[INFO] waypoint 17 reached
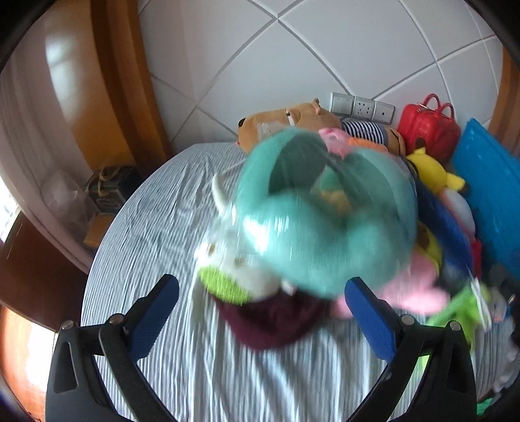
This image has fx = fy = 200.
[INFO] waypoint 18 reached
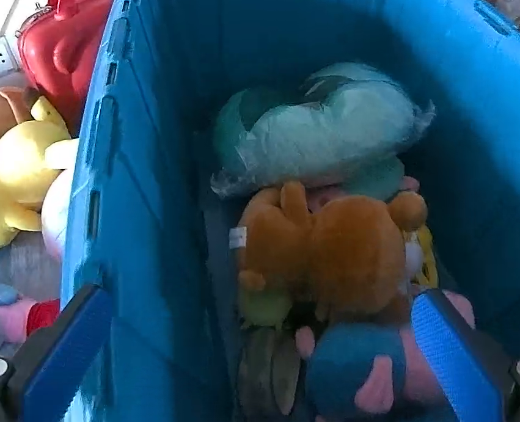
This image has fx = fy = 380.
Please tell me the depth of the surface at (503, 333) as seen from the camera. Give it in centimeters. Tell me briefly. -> 36.2 cm, roughly.
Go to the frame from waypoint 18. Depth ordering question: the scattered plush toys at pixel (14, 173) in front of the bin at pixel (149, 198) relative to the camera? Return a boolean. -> false
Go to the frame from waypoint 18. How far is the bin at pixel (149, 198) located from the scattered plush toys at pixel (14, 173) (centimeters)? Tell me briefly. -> Just about 30.3 cm.
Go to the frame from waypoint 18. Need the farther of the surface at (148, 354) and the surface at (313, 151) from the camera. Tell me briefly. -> The surface at (313, 151) is the farther one.
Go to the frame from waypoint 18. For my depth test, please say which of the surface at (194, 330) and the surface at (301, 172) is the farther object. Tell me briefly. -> The surface at (301, 172) is further.
